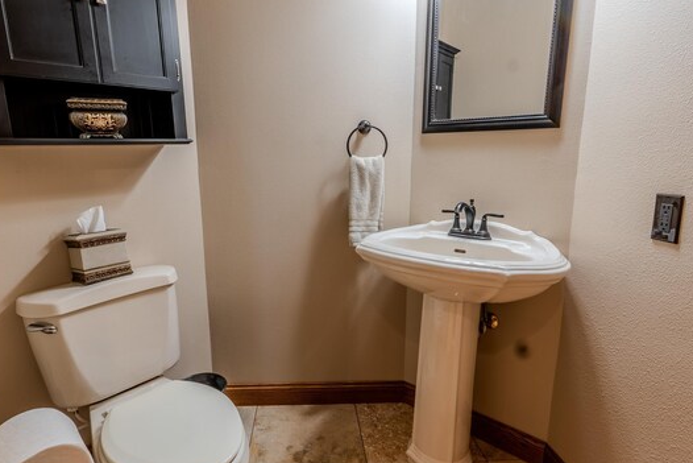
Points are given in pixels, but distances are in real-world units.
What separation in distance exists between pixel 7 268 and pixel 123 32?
80cm

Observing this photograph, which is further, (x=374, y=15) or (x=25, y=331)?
(x=374, y=15)

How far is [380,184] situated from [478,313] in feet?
1.99

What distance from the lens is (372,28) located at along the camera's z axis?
1.53 metres

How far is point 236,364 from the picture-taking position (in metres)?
1.75

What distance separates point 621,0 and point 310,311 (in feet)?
4.91

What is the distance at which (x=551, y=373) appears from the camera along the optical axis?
4.72 ft

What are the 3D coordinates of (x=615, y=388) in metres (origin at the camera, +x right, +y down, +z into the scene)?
(0.77, 0.45, 1.16)

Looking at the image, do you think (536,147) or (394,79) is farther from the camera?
(394,79)

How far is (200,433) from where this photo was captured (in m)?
1.03

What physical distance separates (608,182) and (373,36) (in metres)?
0.99

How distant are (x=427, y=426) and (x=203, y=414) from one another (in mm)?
801

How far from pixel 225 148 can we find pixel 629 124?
1360 mm

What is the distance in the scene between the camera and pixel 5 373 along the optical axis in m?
1.11

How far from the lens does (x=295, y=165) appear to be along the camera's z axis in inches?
63.2

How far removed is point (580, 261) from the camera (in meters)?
1.28

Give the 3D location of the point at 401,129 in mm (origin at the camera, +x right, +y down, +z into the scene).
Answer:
(225, -430, 1630)

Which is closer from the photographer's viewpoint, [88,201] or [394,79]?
[88,201]

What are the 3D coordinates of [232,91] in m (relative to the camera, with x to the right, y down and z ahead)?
(-0.47, -0.57, 1.53)

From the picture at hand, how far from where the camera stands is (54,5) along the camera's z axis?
99 cm

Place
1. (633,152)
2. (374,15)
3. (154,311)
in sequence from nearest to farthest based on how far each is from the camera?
(633,152) < (154,311) < (374,15)

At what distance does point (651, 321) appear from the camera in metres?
1.04

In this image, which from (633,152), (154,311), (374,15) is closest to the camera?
(633,152)
